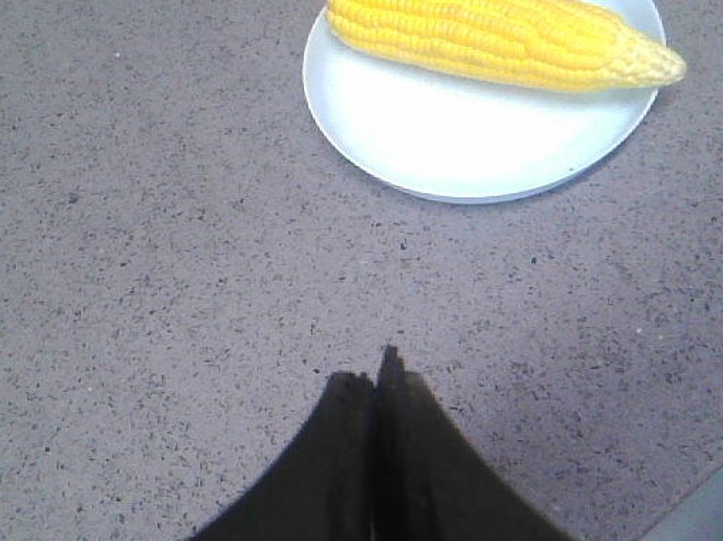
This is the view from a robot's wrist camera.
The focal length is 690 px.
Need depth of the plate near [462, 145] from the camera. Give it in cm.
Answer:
35.1 cm
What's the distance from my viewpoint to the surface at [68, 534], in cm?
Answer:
29.6 cm
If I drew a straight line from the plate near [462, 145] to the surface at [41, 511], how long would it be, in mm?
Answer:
254 mm
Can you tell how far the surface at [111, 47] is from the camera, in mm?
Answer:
434 mm
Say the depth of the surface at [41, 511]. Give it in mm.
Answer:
302 mm
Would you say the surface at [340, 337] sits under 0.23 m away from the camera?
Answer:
No
